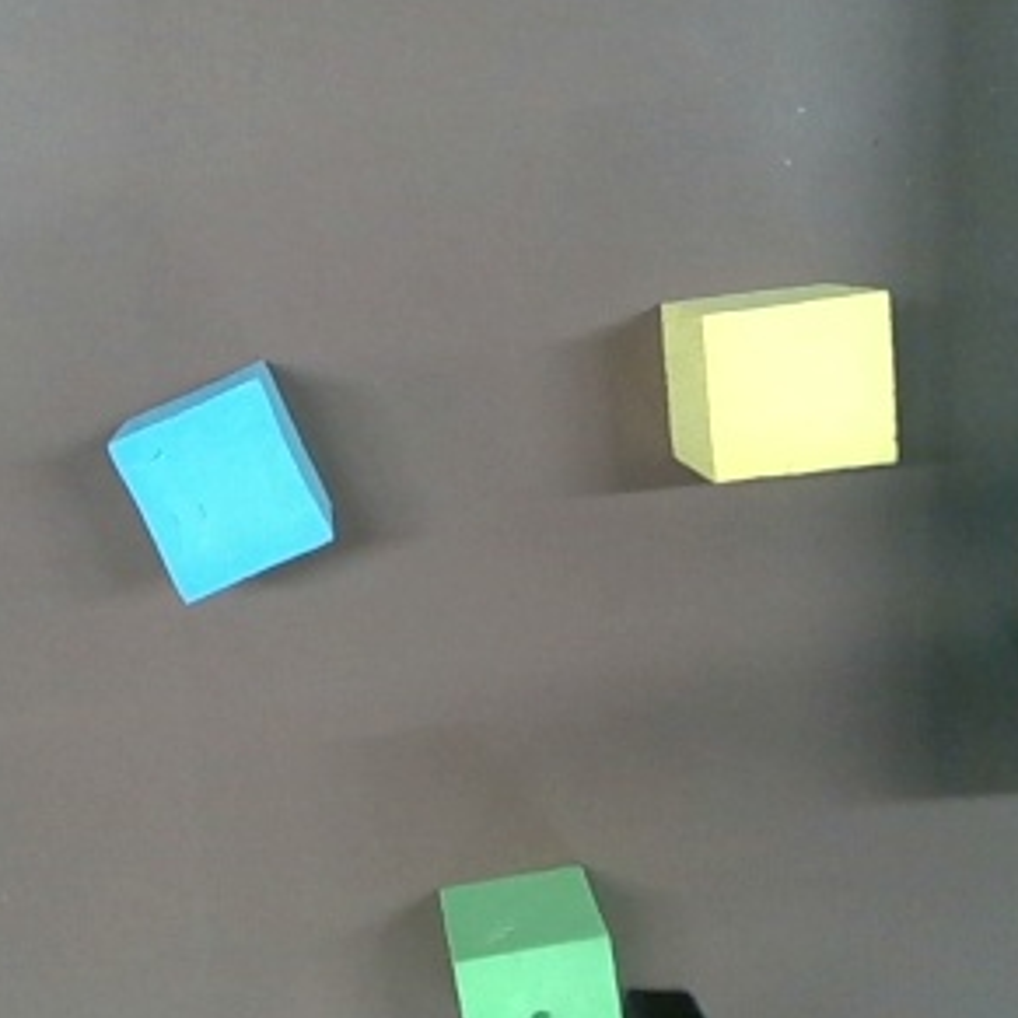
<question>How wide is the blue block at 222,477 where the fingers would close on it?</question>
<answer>60 millimeters</answer>
